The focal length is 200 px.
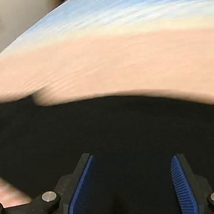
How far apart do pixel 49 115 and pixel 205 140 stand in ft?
0.718

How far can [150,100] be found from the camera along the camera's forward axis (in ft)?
0.761

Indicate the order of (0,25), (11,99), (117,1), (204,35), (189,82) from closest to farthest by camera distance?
(189,82) < (204,35) < (11,99) < (117,1) < (0,25)

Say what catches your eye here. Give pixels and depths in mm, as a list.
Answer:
- pants [162,143]: 182 mm

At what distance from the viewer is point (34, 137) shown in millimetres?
273

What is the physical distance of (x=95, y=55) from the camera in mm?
413

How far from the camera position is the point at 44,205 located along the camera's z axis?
71mm

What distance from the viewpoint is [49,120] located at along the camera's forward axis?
0.283 m

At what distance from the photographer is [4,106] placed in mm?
382

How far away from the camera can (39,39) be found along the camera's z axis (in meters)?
0.677

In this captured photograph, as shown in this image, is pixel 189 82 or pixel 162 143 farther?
pixel 189 82

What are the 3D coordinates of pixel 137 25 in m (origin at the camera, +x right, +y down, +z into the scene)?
(0.073, -0.201, 0.457)

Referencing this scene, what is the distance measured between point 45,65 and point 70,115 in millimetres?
257

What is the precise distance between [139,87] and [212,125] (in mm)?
132

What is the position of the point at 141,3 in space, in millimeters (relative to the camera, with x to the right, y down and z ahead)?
(107, -349, 594)

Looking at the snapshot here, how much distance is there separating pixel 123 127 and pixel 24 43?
2.201 ft

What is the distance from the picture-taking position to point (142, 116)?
0.218 m

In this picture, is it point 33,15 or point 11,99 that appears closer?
point 11,99
